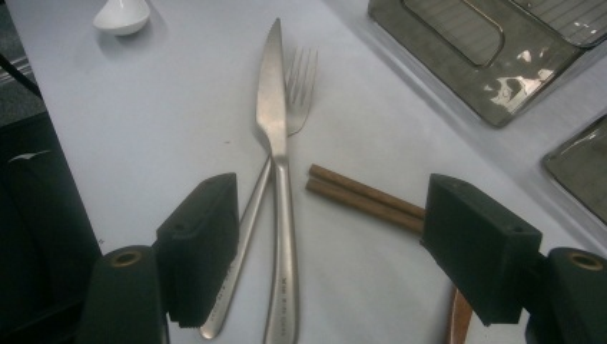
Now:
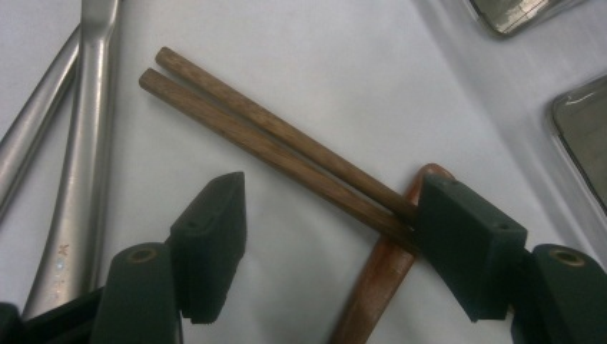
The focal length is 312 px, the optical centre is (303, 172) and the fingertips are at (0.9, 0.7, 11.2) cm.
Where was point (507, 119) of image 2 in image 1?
[518, 173]
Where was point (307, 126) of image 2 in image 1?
[401, 195]
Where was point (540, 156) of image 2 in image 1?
[547, 193]
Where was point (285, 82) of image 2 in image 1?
[379, 173]
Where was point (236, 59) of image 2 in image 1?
[350, 164]
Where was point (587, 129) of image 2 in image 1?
[572, 172]
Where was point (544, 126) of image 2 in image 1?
[543, 174]
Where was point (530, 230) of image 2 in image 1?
[544, 232]
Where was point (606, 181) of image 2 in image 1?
[595, 201]
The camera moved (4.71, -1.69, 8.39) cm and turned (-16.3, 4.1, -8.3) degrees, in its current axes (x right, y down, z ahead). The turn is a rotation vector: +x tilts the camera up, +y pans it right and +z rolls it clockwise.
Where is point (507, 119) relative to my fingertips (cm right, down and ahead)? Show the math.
Match in image 1: (518, 173)
Lens distortion: small, but the shift is too small to rely on once the turn is undone
Depth ≈ 13.1 cm
Right of the camera = (x - centre x) × depth / focal length = (507 - 303) × 13.1 / 312 = 8.6 cm
Down from the camera = (y - centre y) × depth / focal length = (119 - 172) × 13.1 / 312 = -2.2 cm
From the fingertips = (right, down, depth) - fingertips = (8.6, -2.2, 13.1) - (0.9, 0.7, 11.2) = (7.7, -2.9, 1.9) cm
Is that point where the fingertips would close? no
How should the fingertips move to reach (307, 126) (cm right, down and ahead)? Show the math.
Match in image 1: (401, 195)
Lens distortion: small
Corrected for the turn = (401, 195) rotated by (16.3, -4.1, 8.3) degrees = (380, 118)
Disparity in x = 380 - 307 = 73 px
Pixels from centre = 380 - 303 = 77 px
Depth = (focal length × move right - pixels from centre × move ahead) / disparity = (312 × 4.71 - 77 × 8.39) / 73 = (1469.52 - 646.03) / 73 = 823.49 / 73 = 11.3 cm
Right of the camera = (x - centre x) × depth / focal length = (307 - 303) × 11.3 / 312 = 0.1 cm
Down from the camera = (y - centre y) × depth / focal length = (126 - 172) × 11.3 / 312 = -1.7 cm
From the fingertips = (right, down, depth) - fingertips = (0.1, -1.7, 11.3) - (0.9, 0.7, 11.2) = (-0.8, -2.4, 0.1) cm
Is that point where the fingertips would close? no
